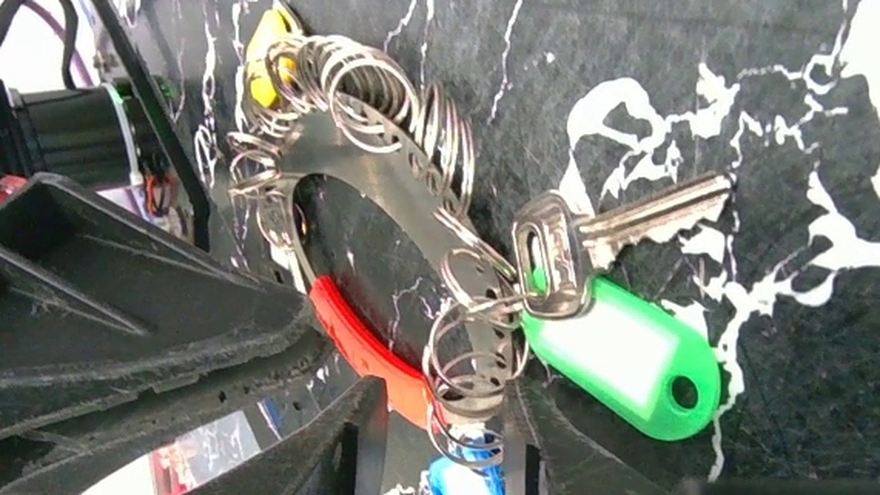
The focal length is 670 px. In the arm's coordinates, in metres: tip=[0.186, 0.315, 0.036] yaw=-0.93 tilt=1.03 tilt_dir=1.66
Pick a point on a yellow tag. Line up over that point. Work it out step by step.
Yellow tag: pixel (276, 25)
Going straight down, the gripper lands at: (503, 367)
Offset right in the picture ≈ -0.114 m
Offset up in the picture ≈ 0.075 m
Picture right, in the arm's axes = (cos(yaw), sin(yaw)) = (cos(-0.93), sin(-0.93)) = (0.598, -0.802)
Picture up, in the arm's axes = (-sin(yaw), cos(yaw)) = (0.802, 0.598)
Move = offset right · picture right + offset up · picture up = -0.114 · (0.598, -0.802) + 0.075 · (0.802, 0.598) = (-0.008, 0.136) m
New position = tip + move = (0.186, 0.315) + (-0.008, 0.136) = (0.178, 0.451) m
Length of the move = √((-0.008)² + 0.136²) = 0.136 m
Lined up before moving (within 0.02 m)? 0.136 ≥ 0.02, so no
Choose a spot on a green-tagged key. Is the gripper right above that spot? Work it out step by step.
Green-tagged key: pixel (621, 349)
Going straight down, the gripper lands at: (503, 367)
Offset right in the picture ≈ 0.036 m
Offset up in the picture ≈ 0.020 m
Picture right, in the arm's axes = (cos(yaw), sin(yaw)) = (cos(-0.93), sin(-0.93)) = (0.598, -0.802)
Picture up, in the arm's axes = (-sin(yaw), cos(yaw)) = (0.802, 0.598)
Move = offset right · picture right + offset up · picture up = 0.036 · (0.598, -0.802) + 0.020 · (0.802, 0.598) = (0.038, -0.017) m
New position = tip + move = (0.186, 0.315) + (0.038, -0.017) = (0.224, 0.298) m
Length of the move = √(0.038² + (-0.017)²) = 0.042 m
Lined up (within 0.02 m)? 0.042 ≥ 0.02, so no
